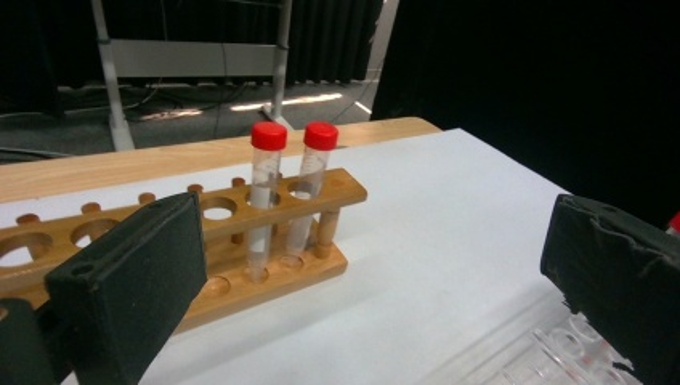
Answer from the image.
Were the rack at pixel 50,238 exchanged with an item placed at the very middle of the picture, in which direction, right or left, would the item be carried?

Left

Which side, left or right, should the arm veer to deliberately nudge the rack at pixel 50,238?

Left

